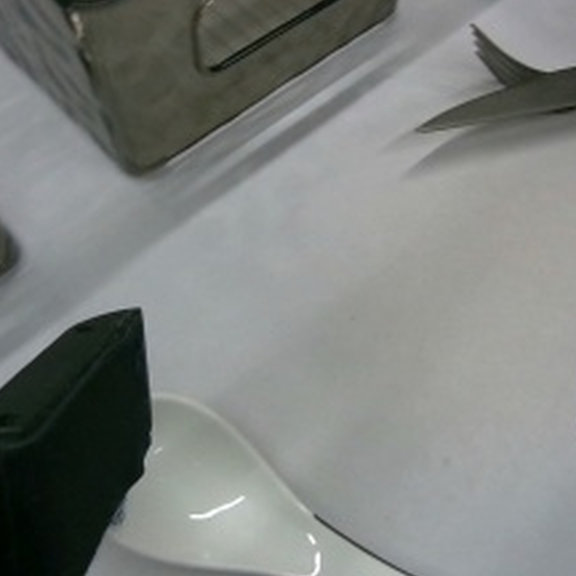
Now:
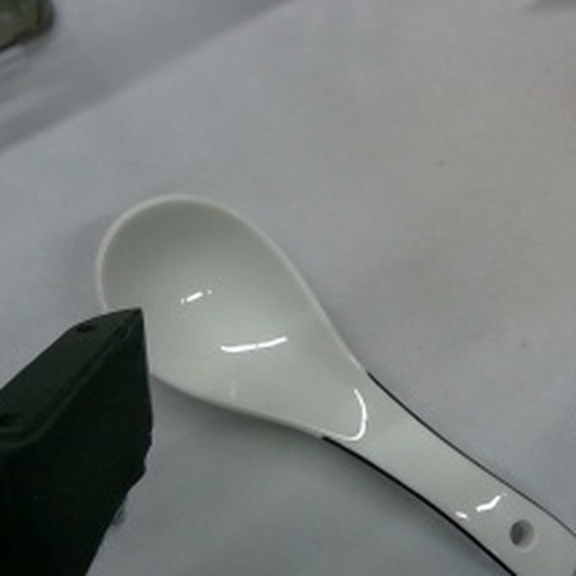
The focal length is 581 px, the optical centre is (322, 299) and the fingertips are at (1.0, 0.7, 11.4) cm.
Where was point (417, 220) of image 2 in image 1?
[339, 370]
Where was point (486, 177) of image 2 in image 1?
[392, 322]
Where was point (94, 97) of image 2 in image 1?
[58, 311]
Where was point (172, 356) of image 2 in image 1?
[148, 527]
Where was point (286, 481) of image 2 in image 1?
out of view
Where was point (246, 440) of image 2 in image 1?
out of view
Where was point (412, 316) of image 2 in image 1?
[346, 455]
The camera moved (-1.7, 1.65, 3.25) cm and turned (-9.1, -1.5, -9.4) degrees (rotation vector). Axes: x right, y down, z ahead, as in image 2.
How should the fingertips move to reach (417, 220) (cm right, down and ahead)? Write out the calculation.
Same point in image 1: (339, 370)
Lens distortion: small
With the camera's turn undone = (339, 370) rotated by (9.1, 1.5, 9.4) degrees = (350, 281)
Parallax in x = 350 - 417 = -67 px
Pixels from centre = 350 - 322 = 28 px
Depth = (focal length * move right - pixels from centre * move ahead) / parallax = (581 * (-1.7) - 28 * 3.25) / (-67) = (-987.7 - 91) / (-67) = -1078.7 / (-67) = 16.1 cm
Right of the camera = (x - centre x) * depth / focal length = (417 - 322) * 16.1 / 581 = 2.6 cm
Down from the camera = (y - centre y) * depth / focal length = (220 - 299) * 16.1 / 581 = -2.2 cm
From the fingertips = (right, down, depth) - fingertips = (2.6, -2.2, 16.1) - (1.0, 0.7, 11.4) = (1.6, -2.9, 4.7) cm
Between the fingers? no
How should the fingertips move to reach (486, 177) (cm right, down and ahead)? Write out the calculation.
Same point in image 1: (392, 322)
Lens distortion: small
With the camera's turn undone = (392, 322) rotated by (9.1, 1.5, 9.4) degrees = (411, 242)
Parallax in x = 411 - 486 = -75 px
Pixels from centre = 411 - 322 = 89 px
Depth = (focal length * move right - pixels from centre * move ahead) / parallax = (581 * (-1.7) - 89 * 3.25) / (-75) = (-987.7 - 289.25) / (-75) = -1276.95 / (-75) = 17.0 cm
Right of the camera = (x - centre x) * depth / focal length = (486 - 322) * 17.0 / 581 = 4.8 cm
Down from the camera = (y - centre y) * depth / focal length = (177 - 299) * 17.0 / 581 = -3.6 cm
From the fingertips = (right, down, depth) - fingertips = (4.8, -3.6, 17.0) - (1.0, 0.7, 11.4) = (3.8, -4.3, 5.6) cm
Between the fingers? no
